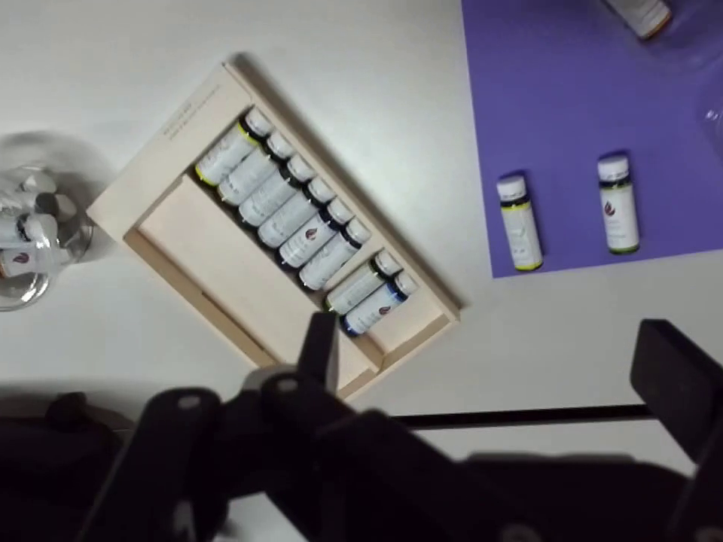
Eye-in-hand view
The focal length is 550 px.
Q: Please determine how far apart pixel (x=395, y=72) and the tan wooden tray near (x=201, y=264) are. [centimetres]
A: 24.2 cm
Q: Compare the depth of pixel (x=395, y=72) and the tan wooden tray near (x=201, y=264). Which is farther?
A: The tan wooden tray near (x=201, y=264)
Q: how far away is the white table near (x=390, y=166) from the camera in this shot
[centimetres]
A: 46.1 cm
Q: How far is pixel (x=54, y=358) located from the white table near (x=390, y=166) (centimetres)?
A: 39.9 cm
